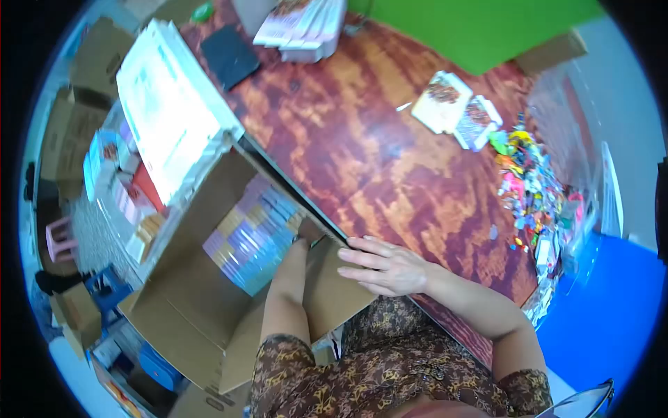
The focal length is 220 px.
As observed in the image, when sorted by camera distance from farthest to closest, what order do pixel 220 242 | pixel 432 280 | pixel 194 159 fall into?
pixel 220 242 → pixel 432 280 → pixel 194 159

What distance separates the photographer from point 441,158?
35.1 cm

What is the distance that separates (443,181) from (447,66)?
0.249 m

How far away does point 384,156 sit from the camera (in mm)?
337

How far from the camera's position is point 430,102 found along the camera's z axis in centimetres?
32.8

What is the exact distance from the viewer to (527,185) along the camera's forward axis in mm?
372

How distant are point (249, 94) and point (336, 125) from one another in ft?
0.530

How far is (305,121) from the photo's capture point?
313 mm

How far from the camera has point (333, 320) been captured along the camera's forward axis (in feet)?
1.224

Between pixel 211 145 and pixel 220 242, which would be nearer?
pixel 211 145

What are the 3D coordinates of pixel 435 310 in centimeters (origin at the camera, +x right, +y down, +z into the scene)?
(18.6, 21.0, 39.2)

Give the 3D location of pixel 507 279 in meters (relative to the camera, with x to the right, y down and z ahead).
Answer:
(0.412, 0.176, 0.418)

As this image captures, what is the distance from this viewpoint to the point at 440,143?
345 mm

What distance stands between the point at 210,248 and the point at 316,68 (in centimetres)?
85.2

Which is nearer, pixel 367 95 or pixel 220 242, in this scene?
pixel 367 95

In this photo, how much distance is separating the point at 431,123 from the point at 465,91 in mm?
126

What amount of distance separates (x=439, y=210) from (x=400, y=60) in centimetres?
29.1

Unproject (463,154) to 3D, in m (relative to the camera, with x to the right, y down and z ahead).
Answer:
(0.221, -0.109, 0.358)

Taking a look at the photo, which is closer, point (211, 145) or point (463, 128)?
point (211, 145)

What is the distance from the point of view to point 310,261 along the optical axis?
61.1cm

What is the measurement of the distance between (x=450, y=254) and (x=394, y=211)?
15.1 centimetres

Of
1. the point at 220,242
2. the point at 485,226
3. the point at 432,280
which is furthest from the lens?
the point at 220,242

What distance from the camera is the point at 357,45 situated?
302mm
